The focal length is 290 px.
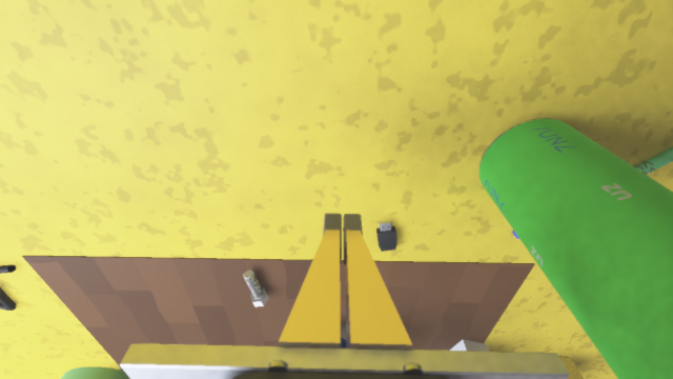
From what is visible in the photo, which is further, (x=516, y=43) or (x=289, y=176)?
(x=289, y=176)

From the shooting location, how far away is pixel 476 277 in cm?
23.8

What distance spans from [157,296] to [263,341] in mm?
111

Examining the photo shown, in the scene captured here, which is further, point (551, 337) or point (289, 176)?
point (551, 337)

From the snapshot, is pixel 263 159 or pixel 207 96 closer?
pixel 207 96

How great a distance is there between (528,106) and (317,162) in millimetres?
118

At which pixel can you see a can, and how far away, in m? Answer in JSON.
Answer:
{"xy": [592, 238], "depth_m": 0.101}

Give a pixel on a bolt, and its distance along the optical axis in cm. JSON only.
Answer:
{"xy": [256, 288], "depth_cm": 23.0}

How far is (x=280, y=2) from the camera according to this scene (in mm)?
127

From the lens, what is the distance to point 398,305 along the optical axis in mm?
261

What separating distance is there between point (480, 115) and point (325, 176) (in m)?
0.093

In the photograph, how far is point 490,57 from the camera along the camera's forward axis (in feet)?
0.463

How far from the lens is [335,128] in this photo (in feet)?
0.532

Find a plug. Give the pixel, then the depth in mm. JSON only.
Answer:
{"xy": [386, 236], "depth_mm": 203}

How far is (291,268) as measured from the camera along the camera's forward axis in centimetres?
23.0

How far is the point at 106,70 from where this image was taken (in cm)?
14.3

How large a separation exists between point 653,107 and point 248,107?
0.705ft

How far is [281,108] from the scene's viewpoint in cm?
15.5

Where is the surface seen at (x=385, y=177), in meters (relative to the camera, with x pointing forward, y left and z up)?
(0.181, -0.030, 0.007)

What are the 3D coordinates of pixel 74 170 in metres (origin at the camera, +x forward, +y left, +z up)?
(0.177, 0.158, 0.012)
